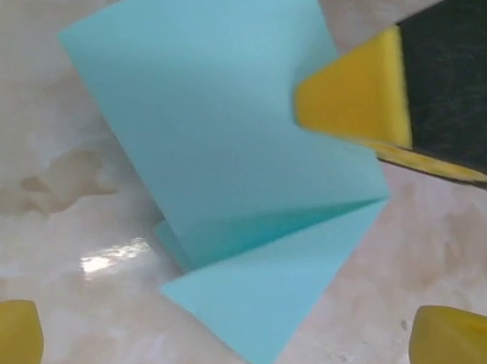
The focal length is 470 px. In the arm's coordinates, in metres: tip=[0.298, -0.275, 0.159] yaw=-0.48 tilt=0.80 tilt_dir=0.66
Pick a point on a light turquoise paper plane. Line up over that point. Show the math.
Light turquoise paper plane: at (192, 64)
Spot straight below the gripper: (106, 297)
Gap right in the picture ≈ 0.005 m
Gap up in the picture ≈ 0.075 m
Picture right, in the arm's axes = (cos(yaw), sin(yaw)) = (cos(-0.48), sin(-0.48)) = (0.887, -0.462)
Picture up, in the arm's axes = (-sin(yaw), cos(yaw)) = (0.462, 0.887)
Move = gap right · picture right + gap up · picture up = 0.005 · (0.887, -0.462) + 0.075 · (0.462, 0.887) = (0.039, 0.064) m
New position = tip + move = (0.298, -0.275) + (0.039, 0.064) = (0.337, -0.211) m
Length of the move = √(0.039² + 0.064²) = 0.075 m
Lined up already (within 0.02 m)? 0.075 ≥ 0.02, so no
